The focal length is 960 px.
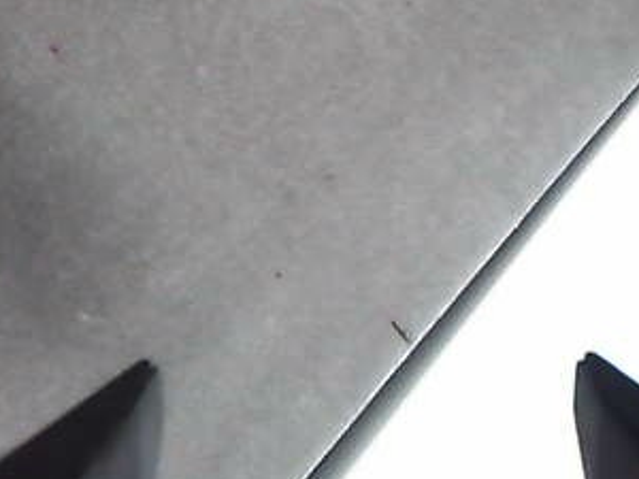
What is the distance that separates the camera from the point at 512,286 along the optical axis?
34.0 cm

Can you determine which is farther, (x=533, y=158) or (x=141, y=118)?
(x=533, y=158)

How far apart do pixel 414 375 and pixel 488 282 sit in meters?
0.04

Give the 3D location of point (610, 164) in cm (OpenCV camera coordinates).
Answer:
(11.2, -2.9, 36.7)

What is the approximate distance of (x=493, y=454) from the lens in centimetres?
32.7

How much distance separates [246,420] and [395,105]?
0.386ft

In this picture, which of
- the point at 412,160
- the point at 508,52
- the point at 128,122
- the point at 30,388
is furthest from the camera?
the point at 508,52

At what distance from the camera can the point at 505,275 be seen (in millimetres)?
341

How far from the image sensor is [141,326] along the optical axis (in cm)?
29.0

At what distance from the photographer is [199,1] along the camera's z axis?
313 mm

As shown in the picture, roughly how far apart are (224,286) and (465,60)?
4.88 inches

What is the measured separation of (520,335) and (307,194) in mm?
91

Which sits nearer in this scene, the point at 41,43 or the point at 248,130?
the point at 41,43

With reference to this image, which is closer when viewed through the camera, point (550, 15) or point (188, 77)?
point (188, 77)

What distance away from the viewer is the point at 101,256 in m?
0.29

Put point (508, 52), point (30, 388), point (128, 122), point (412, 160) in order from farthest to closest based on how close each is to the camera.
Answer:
point (508, 52), point (412, 160), point (128, 122), point (30, 388)

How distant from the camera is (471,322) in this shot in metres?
0.33

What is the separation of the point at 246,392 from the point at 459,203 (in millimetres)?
100

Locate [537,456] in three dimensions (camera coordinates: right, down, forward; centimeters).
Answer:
(7.4, 7.3, 33.3)

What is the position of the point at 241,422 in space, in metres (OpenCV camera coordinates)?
(-0.023, 0.054, 0.297)

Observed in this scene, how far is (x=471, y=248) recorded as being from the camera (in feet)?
1.10

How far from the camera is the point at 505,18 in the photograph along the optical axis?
0.36m
